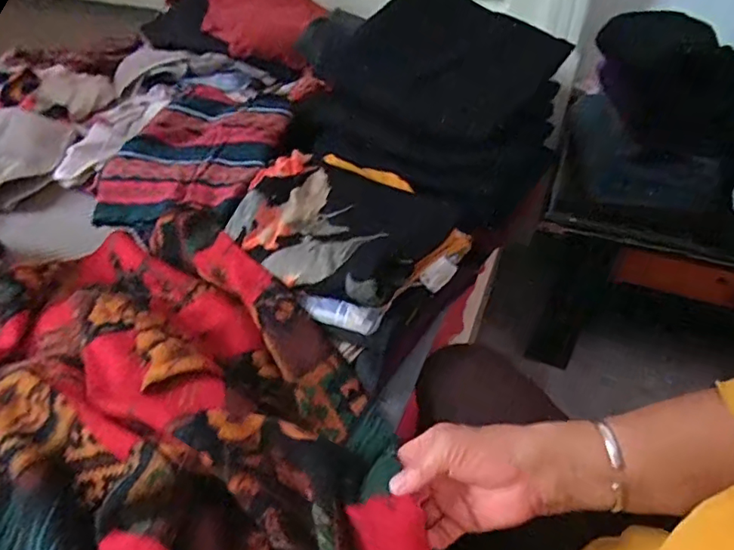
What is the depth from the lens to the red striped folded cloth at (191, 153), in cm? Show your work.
Opposite edges: (93, 223), (288, 101)
True size across the line of sight ≈ 32.1 cm
Size in the image = √((288 - 93)² + (223 - 101)²) = 230 px
Focal length ≈ 530 px
Distance = focal length × true size / size in the image = 530 × 32.1 / 230 = 74.0 cm
